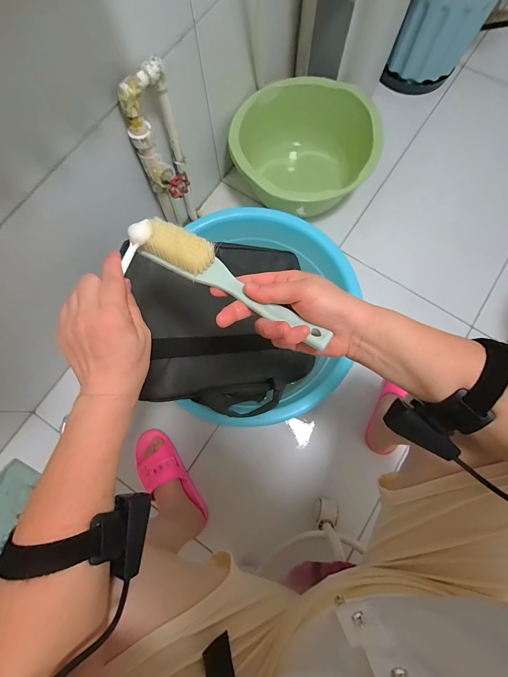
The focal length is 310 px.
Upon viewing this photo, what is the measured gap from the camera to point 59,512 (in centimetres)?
24.2

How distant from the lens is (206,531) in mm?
757

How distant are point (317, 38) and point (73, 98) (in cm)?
61.4

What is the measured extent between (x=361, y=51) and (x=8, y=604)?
109.0 centimetres

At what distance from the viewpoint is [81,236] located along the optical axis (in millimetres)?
552

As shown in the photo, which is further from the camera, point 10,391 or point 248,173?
point 248,173

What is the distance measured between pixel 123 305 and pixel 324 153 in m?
0.798

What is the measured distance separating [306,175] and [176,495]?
876 mm

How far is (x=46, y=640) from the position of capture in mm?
209

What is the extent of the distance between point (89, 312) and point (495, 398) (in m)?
0.355

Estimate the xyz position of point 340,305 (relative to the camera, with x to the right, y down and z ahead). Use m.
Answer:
(0.077, -0.029, 0.277)

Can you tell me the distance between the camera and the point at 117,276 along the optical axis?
0.983 feet

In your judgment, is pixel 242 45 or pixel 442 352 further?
pixel 242 45

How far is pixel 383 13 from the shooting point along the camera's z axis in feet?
2.207

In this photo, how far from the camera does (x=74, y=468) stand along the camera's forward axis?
10.01 inches

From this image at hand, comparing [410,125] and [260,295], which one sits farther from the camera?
[410,125]

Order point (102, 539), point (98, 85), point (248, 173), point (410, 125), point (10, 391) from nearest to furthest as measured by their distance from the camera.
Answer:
point (102, 539) → point (98, 85) → point (10, 391) → point (248, 173) → point (410, 125)

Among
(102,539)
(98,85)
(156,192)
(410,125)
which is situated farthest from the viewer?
(410,125)

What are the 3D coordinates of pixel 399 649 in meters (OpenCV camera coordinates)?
(0.105, 0.225, 0.223)

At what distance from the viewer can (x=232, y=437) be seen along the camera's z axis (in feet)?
2.792

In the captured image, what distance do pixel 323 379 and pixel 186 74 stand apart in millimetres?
620

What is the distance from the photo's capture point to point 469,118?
1116 millimetres

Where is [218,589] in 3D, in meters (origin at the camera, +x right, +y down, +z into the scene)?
(-0.044, 0.318, 0.392)
